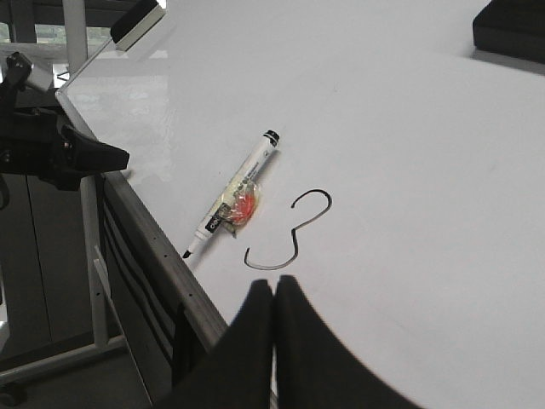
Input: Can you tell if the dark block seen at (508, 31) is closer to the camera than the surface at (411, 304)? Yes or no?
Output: No.
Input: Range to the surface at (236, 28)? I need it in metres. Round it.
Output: 0.59
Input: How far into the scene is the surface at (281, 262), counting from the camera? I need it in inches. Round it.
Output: 13
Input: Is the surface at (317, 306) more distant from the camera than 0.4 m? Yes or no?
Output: No.
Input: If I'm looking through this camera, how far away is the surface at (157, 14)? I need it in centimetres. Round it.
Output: 77
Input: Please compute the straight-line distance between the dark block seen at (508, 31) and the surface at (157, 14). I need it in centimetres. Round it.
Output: 64
